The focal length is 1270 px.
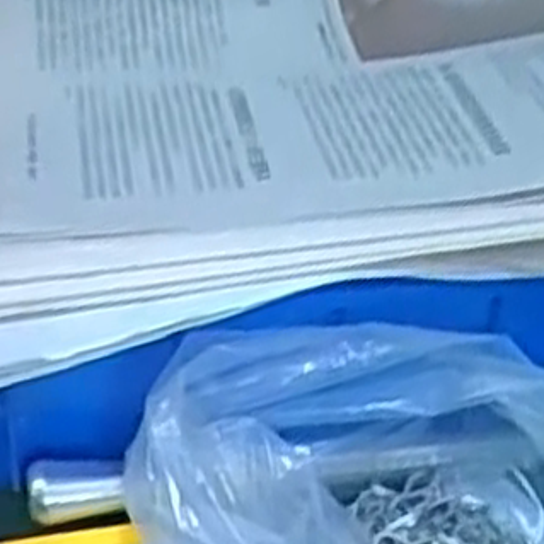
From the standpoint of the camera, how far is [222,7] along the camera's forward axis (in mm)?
488

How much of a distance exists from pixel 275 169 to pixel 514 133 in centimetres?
7.7

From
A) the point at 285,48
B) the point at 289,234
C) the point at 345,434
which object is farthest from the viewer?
the point at 285,48

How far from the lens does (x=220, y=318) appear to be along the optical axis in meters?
0.36

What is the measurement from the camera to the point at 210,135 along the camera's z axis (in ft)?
1.38

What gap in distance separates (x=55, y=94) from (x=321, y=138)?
96mm

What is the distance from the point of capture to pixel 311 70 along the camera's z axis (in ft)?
1.52

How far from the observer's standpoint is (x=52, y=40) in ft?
1.54

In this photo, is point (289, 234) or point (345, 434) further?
point (345, 434)

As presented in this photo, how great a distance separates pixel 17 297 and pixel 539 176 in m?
0.16

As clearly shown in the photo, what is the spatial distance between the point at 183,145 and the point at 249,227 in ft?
0.19

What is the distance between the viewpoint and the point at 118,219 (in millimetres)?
371

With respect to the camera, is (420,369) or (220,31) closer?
(420,369)

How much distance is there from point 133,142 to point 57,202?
51 millimetres

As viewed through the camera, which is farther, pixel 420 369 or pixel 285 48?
pixel 285 48

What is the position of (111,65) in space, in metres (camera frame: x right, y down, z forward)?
(-0.057, -0.073, 0.462)

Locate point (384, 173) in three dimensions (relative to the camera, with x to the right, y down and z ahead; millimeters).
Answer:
(34, -30, 394)

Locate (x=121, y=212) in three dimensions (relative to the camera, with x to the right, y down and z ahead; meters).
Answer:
(-0.044, -0.017, 0.373)

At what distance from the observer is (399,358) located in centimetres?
39.4

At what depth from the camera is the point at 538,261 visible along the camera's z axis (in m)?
0.39

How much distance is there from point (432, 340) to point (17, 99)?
0.535 ft

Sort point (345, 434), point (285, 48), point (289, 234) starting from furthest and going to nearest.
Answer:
1. point (285, 48)
2. point (345, 434)
3. point (289, 234)

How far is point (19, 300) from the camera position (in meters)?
0.36
